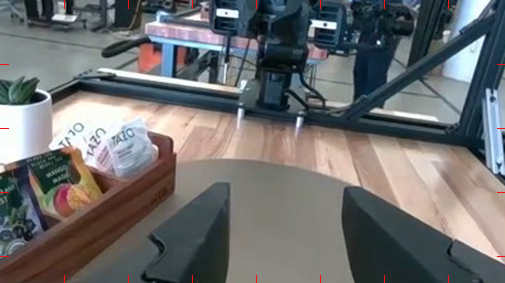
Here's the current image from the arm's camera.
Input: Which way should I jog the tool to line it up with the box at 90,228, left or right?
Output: left
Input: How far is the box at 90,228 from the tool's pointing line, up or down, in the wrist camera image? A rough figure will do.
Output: 13 centimeters down
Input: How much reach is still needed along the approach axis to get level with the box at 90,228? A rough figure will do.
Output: approximately 20 centimeters
